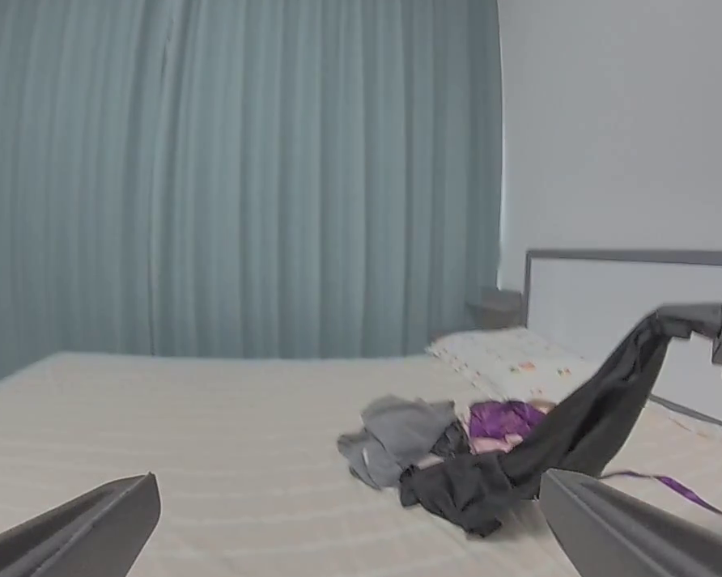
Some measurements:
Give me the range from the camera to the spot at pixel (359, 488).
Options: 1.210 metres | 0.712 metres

0.712 metres

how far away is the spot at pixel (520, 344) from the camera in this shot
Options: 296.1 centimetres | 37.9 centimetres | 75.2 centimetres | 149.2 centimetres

149.2 centimetres

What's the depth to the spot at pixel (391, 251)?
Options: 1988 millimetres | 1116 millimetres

1988 millimetres

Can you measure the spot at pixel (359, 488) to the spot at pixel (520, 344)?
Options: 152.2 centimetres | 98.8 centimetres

98.8 centimetres

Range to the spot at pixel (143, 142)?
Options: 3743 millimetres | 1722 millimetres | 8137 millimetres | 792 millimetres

1722 millimetres

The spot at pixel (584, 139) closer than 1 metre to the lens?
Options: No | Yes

No

